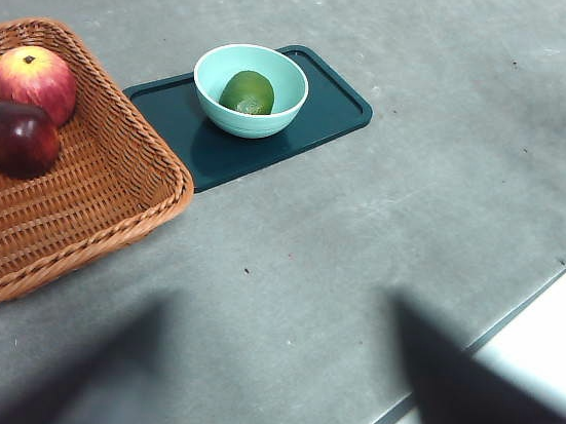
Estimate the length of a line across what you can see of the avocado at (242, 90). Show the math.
True span ≈ 5.5 cm
Opposite edges: (226, 85), (273, 101)
Apparent span = sqrt((273 - 226)^2 + (101 - 85)^2) = 50 px
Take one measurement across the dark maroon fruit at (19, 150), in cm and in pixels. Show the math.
True span ≈ 6.4 cm
Opposite edges: (19, 103), (19, 177)
Apparent span = 177 - 103 = 74 px
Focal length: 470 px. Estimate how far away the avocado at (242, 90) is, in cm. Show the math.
Depth = focal length * true span / apparent span = 470 * 5.5 / 50 = 51.7 cm
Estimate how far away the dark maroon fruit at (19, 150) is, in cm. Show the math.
Depth = focal length * true span / apparent span = 470 * 6.4 / 74 = 40.6 cm
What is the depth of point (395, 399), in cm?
36.0
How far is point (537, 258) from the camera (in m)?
0.473
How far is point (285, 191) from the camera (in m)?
0.476
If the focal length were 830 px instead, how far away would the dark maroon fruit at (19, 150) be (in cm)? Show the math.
Depth = focal length * true span / apparent span = 830 * 6.4 / 74 = 71.8 cm
